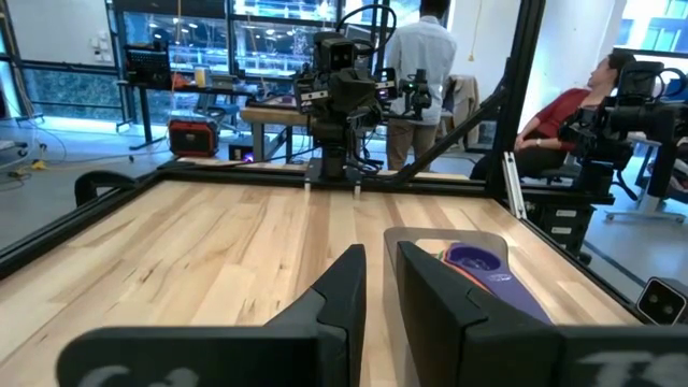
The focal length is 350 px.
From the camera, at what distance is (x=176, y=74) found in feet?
11.005

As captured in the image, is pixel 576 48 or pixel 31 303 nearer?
pixel 31 303

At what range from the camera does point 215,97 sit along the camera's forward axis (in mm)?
3405

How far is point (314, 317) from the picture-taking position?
0.061m

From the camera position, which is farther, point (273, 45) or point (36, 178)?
point (273, 45)

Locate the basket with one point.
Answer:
(430,239)

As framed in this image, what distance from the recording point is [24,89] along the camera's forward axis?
349.3 cm

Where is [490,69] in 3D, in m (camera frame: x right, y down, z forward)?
(1.486, -1.327, 3.583)

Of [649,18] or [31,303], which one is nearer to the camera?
[31,303]

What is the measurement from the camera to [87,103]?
3602 millimetres

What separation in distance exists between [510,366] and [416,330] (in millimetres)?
41

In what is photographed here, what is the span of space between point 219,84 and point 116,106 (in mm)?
1280

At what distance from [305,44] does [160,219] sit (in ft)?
10.784

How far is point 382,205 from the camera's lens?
68.5cm

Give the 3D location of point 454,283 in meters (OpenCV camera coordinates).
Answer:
(0.023, 0.019, 0.075)

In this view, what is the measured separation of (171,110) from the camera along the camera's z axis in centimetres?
348.9

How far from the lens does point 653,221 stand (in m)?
2.941

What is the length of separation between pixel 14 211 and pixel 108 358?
10.180 feet
